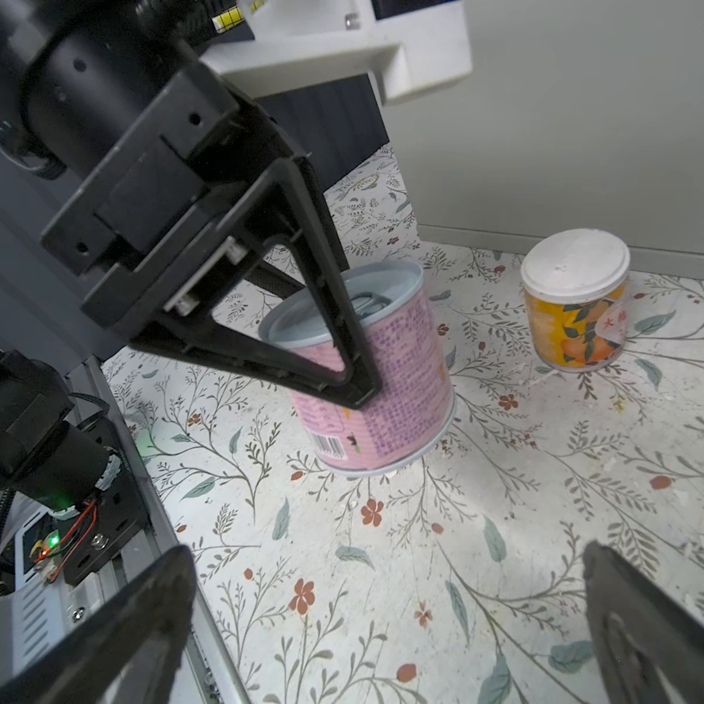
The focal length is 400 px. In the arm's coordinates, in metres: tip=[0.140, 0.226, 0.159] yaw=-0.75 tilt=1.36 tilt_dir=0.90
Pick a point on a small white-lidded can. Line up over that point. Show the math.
Small white-lidded can: at (574, 267)
Where the gripper would land: (496, 702)
Error right in the picture ≈ 0.103 m
Error up in the picture ≈ 0.184 m
Picture right, in the arm's axes = (cos(yaw), sin(yaw)) = (cos(-0.75), sin(-0.75)) = (0.732, -0.682)
Picture up, in the arm's axes = (-sin(yaw), cos(yaw)) = (0.682, 0.732)
Move = error right × picture right + error up × picture up = 0.103 × (0.732, -0.682) + 0.184 × (0.682, 0.732) = (0.201, 0.064) m
New position = tip + move = (0.140, 0.226) + (0.201, 0.064) = (0.341, 0.290) m
Length of the move = √(0.201² + 0.064²) = 0.211 m
Lined up before moving (within 0.02 m)? 0.211 ≥ 0.02, so no
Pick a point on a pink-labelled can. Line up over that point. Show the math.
Pink-labelled can: at (371, 441)
Where the gripper would land: (496, 702)
Error right in the picture ≈ -0.017 m
Error up in the picture ≈ 0.059 m
Picture right, in the arm's axes = (cos(yaw), sin(yaw)) = (cos(-0.75), sin(-0.75)) = (0.732, -0.682)
Picture up, in the arm's axes = (-sin(yaw), cos(yaw)) = (0.682, 0.732)
Move = error right × picture right + error up × picture up = -0.017 × (0.732, -0.682) + 0.059 × (0.682, 0.732) = (0.028, 0.055) m
New position = tip + move = (0.140, 0.226) + (0.028, 0.055) = (0.168, 0.281) m
Length of the move = √(0.028² + 0.055²) = 0.062 m
Lined up before moving (within 0.02 m)? 0.062 ≥ 0.02, so no
